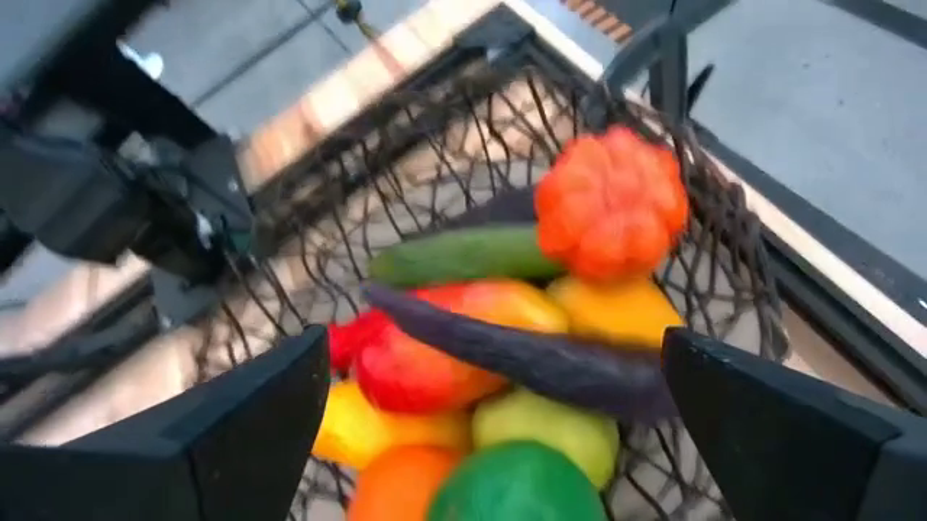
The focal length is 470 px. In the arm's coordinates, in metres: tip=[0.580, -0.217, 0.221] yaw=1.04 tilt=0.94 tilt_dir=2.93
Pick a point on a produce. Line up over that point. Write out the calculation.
Produce: at (493, 340)
Going straight down, the gripper lands at: (596, 438)
Offset right in the picture ≈ -0.033 m
Offset up in the picture ≈ 0.037 m
Picture right, in the arm's axes = (cos(yaw), sin(yaw)) = (cos(1.04), sin(1.04)) = (0.506, 0.862)
Picture up, in the arm's axes = (-sin(yaw), cos(yaw)) = (-0.862, 0.506)
Move = offset right × picture right + offset up × picture up = -0.033 × (0.506, 0.862) + 0.037 × (-0.862, 0.506) = (-0.049, -0.010) m
Target = tip + move = (0.580, -0.217) + (-0.049, -0.010) = (0.531, -0.227) m
Distance to move = √((-0.049)² + (-0.010)²) = 0.050 m
Lined up before moving (within 0.02 m)? 0.050 ≥ 0.02, so no
